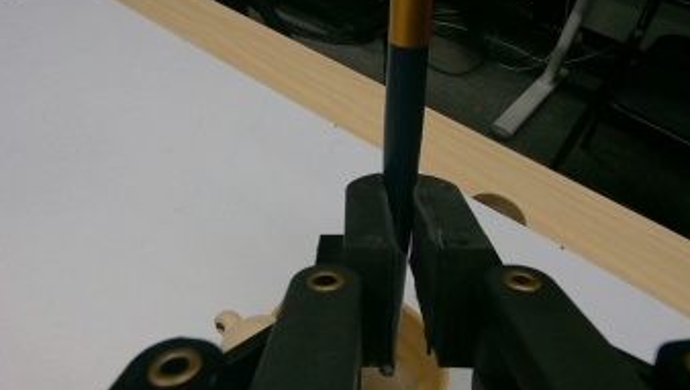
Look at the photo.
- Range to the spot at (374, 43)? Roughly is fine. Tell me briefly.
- It's roughly 174 centimeters from the lens.
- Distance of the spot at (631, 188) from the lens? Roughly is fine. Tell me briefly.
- Its depth is about 129 centimeters.
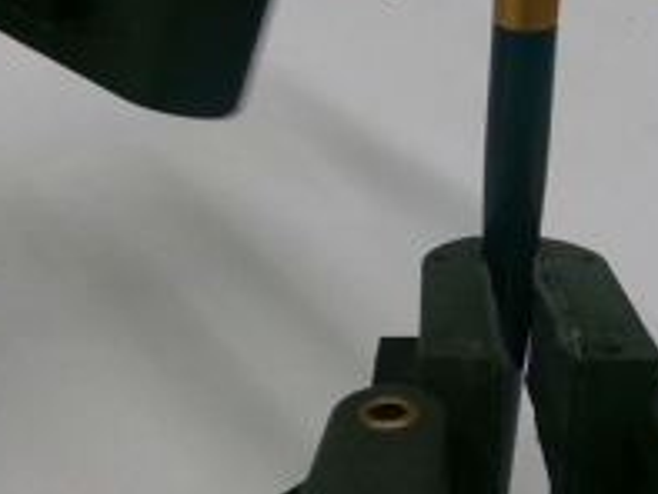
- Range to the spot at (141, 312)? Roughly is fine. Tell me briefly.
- It's roughly 22 centimeters from the lens.
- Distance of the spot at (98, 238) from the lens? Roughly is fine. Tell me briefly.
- Its depth is about 25 centimeters.
